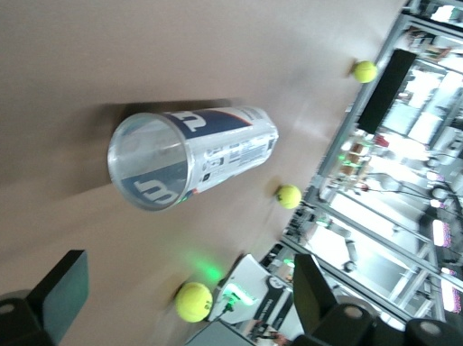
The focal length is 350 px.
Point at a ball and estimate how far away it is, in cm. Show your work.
Location: (193, 301)
Opposite edges: (175, 302), (212, 302)
Apparent span = 212 - 175 = 37 px
Actual span ~ 6.7 cm
Distance from the camera = focal length * actual span / apparent span = 350 * 6.7 / 37 = 63.4 cm
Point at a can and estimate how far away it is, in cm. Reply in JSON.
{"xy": [193, 154], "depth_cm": 25.6}
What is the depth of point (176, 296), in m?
0.64
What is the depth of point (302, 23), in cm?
51.4
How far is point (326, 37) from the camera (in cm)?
65.7
